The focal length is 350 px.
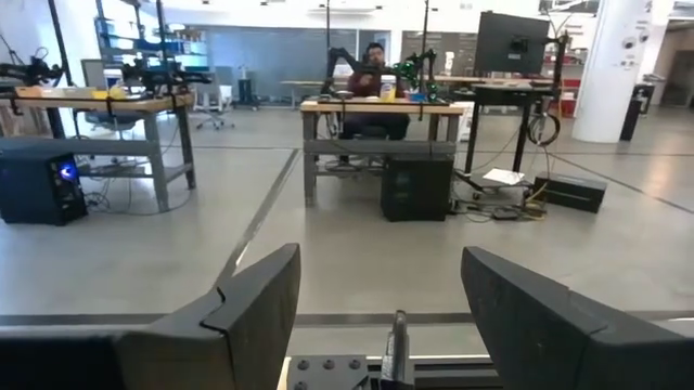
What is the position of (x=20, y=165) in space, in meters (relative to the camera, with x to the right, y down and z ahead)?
(-2.152, -0.219, 2.267)

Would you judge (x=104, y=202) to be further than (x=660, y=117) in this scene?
No

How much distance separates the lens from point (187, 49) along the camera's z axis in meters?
5.020

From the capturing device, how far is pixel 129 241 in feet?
7.279

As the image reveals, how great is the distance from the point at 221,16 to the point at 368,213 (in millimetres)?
3982

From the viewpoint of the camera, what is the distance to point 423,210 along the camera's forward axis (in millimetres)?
2672

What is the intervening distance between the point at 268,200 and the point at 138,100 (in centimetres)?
117.6

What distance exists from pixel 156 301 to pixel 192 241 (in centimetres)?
61.4

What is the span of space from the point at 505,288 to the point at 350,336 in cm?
155.2

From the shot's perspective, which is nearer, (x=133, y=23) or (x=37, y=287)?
(x=37, y=287)

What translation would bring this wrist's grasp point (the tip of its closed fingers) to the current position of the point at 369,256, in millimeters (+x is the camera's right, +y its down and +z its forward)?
(107, 333, 2041)

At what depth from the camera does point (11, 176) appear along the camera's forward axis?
2293 millimetres

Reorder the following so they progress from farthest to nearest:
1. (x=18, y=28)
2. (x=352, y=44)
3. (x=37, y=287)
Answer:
(x=352, y=44), (x=18, y=28), (x=37, y=287)

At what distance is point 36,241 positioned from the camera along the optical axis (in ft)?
7.218

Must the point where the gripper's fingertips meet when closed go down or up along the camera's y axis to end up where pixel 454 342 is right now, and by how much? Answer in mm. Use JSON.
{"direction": "down", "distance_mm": 598}

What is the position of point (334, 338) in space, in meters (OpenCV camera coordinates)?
(-0.067, 0.601, 1.505)

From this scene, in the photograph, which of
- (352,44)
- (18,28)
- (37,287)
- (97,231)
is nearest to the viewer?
(37,287)

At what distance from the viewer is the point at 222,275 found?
1886 mm

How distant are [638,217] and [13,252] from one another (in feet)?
13.960

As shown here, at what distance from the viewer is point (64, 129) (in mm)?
2731

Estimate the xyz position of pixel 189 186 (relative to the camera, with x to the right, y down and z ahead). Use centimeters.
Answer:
(-141.3, -10.4, 307.4)

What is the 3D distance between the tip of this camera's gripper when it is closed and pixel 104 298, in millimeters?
2023

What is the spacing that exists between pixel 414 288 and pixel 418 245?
472 millimetres

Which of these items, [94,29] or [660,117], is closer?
[94,29]

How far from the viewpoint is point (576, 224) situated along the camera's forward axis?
101.31 inches

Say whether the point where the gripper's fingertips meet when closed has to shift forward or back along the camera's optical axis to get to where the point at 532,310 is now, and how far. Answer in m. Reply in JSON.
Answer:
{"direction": "back", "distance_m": 0.038}

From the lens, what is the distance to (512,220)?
2.639 metres
